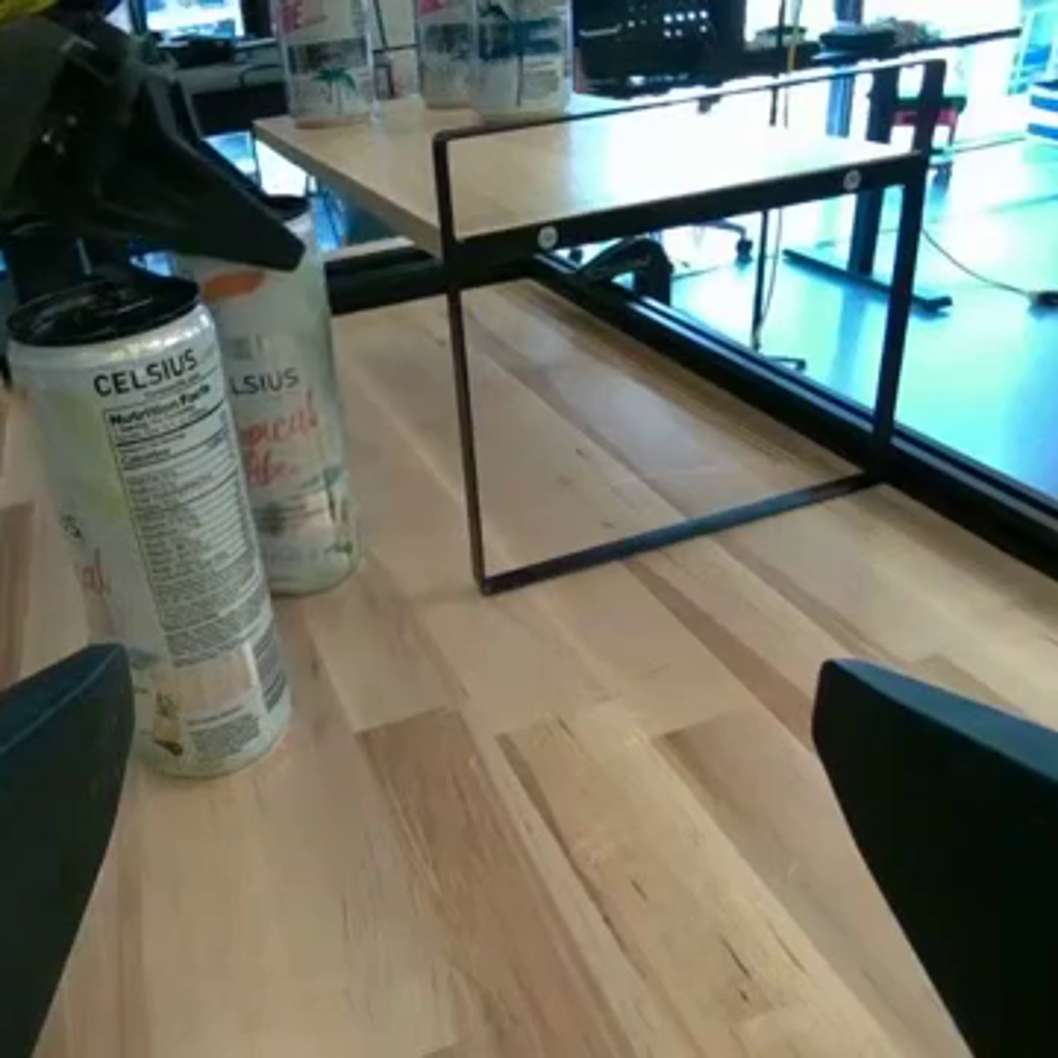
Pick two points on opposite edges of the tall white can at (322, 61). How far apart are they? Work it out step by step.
True size ≈ 5.4 cm
Edge pixels: (283, 64), (371, 59)
Apparent size = √((371 − 283)² + (64 − 59)²) = 88 px
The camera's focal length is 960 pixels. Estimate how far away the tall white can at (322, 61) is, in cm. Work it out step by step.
Distance = focal length × true size / apparent size = 960 × 5.4 / 88 = 58.9 cm
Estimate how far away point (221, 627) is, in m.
0.292
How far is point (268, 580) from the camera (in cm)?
40.9
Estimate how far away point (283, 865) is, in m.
0.288
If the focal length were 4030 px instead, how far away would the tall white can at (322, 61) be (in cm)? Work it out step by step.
Distance = focal length × true size / apparent size = 4030 × 5.4 / 88 = 247.3 cm
